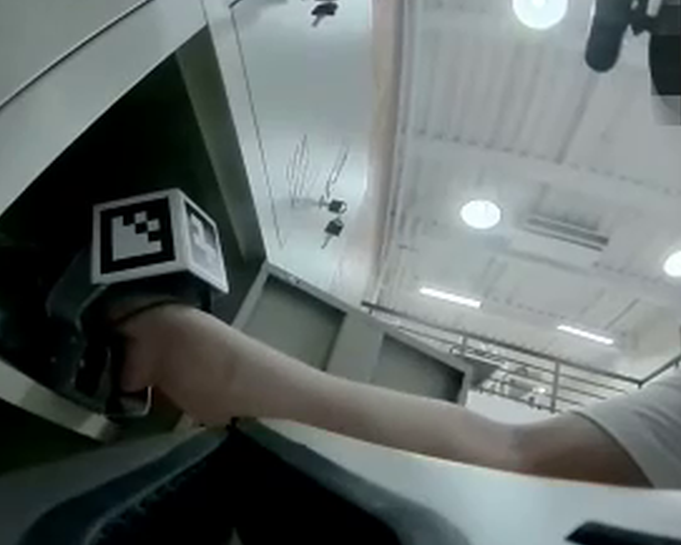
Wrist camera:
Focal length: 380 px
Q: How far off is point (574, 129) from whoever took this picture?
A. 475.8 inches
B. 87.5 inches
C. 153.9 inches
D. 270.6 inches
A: C
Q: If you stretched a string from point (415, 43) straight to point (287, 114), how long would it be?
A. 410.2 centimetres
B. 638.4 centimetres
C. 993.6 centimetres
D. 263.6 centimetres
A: A
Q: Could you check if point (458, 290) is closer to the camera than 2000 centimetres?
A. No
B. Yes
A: B
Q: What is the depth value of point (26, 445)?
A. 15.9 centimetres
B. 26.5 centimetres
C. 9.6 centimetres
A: B
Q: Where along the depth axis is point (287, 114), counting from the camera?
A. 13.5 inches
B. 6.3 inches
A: A
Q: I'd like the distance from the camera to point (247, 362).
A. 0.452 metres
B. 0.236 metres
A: B
